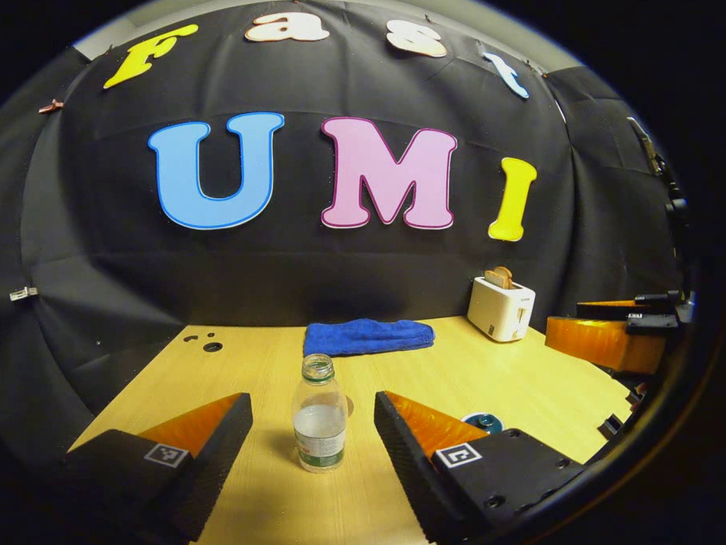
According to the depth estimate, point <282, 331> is 683 mm from the camera.
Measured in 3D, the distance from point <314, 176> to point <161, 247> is 440 mm.
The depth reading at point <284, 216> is 562 mm.
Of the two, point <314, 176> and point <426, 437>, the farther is point <314, 176>.
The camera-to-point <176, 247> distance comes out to 508 mm.
